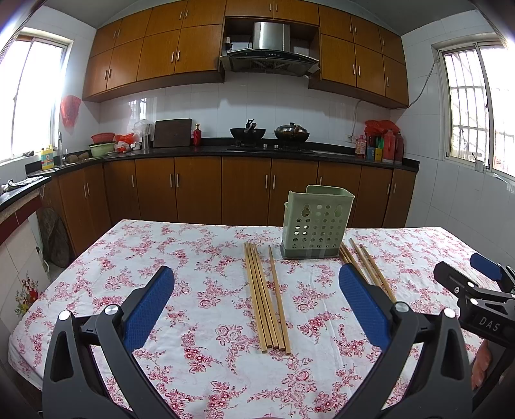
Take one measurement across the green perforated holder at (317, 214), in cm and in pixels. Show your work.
Actual span ≈ 15.6 cm
Edges: (313, 258), (321, 185)
Span in the image = √((321 - 313)² + (258 - 185)²) = 73 px
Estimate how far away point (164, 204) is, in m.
1.54
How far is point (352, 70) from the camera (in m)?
1.40
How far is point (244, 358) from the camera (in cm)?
18.7
